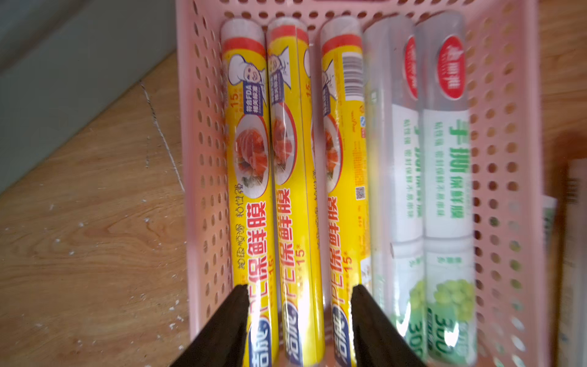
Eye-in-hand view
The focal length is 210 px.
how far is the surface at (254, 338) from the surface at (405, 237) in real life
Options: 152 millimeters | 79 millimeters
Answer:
152 millimeters
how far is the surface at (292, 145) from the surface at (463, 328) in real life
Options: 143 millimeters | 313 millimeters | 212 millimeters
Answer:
212 millimeters
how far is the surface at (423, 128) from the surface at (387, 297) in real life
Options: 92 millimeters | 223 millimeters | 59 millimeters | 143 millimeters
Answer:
143 millimeters
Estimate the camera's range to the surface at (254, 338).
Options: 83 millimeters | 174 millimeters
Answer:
174 millimeters
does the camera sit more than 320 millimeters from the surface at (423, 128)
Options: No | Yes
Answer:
No
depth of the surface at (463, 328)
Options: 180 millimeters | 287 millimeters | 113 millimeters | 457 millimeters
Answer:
180 millimeters
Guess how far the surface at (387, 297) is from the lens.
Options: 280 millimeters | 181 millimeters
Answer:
181 millimeters
